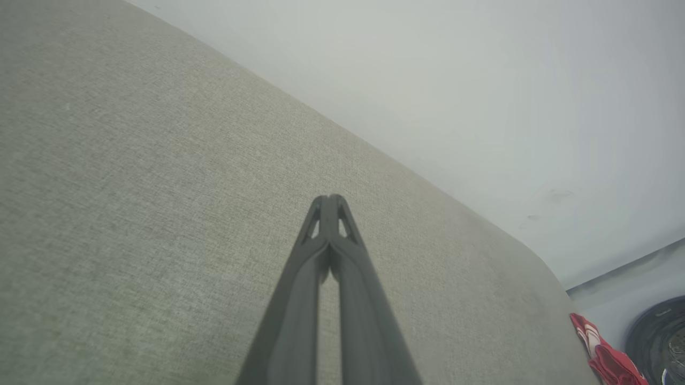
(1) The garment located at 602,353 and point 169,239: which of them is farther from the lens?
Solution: Probably the garment located at 602,353.
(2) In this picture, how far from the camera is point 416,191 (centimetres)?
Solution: Estimated at 42.6 cm.
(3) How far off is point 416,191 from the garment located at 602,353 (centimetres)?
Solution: approx 39.9 cm
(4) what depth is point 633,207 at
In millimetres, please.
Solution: Close to 754 mm.
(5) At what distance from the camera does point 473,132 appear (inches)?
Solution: 25.2 in or so.
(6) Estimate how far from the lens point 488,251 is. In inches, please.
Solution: It's about 17.0 in away.
